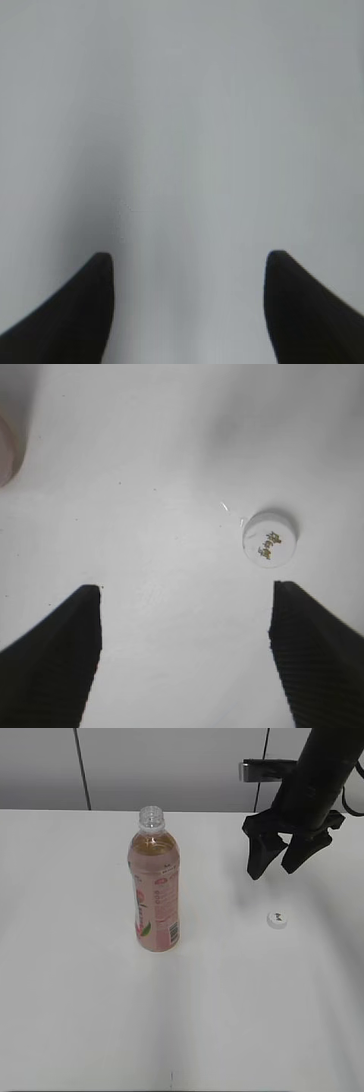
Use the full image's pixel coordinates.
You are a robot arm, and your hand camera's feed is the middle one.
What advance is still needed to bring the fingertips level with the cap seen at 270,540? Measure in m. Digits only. 0.081
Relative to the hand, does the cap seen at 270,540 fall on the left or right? right
